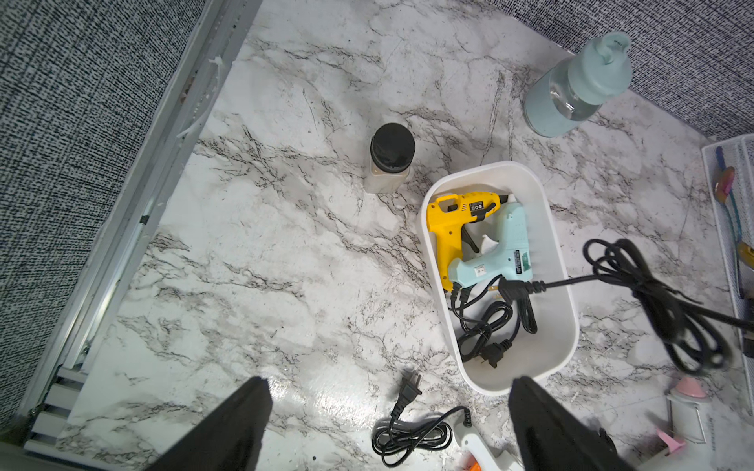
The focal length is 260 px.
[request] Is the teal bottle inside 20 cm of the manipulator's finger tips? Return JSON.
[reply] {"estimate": false}
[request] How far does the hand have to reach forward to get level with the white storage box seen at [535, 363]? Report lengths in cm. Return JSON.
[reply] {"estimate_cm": 17.3}
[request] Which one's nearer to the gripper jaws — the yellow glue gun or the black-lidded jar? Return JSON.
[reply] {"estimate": "black-lidded jar"}
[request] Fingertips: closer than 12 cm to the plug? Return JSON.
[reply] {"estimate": false}
